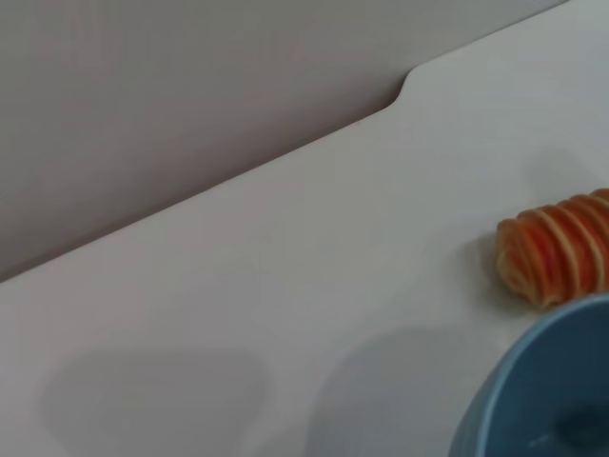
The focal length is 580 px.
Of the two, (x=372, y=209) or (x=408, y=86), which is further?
(x=408, y=86)

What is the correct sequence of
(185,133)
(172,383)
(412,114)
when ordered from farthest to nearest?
(412,114) → (185,133) → (172,383)

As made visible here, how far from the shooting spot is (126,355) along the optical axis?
0.289 meters

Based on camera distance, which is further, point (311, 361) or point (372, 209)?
point (372, 209)

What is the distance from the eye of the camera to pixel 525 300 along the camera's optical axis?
34.1 cm

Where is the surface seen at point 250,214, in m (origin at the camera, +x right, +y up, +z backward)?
(-0.029, 0.010, -0.353)

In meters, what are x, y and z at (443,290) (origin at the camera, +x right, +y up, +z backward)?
(0.085, -0.035, -0.338)

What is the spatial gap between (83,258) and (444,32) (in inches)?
12.51

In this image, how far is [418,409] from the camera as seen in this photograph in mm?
292

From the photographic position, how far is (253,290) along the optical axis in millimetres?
321

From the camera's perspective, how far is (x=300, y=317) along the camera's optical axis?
315mm

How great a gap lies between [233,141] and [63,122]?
0.121 metres

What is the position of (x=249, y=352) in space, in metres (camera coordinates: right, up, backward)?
(-0.025, -0.063, -0.299)

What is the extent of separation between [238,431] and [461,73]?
1.093 feet

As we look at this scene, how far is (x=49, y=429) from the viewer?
264 mm

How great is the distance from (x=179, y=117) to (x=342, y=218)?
0.376 ft

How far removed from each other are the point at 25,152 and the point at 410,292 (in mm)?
217

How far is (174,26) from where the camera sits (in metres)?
0.287

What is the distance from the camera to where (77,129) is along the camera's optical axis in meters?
0.296

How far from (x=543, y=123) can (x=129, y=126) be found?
305 millimetres

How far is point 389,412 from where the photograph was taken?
0.290 meters

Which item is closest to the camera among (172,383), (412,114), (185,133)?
(172,383)

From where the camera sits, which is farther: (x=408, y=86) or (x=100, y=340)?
(x=408, y=86)
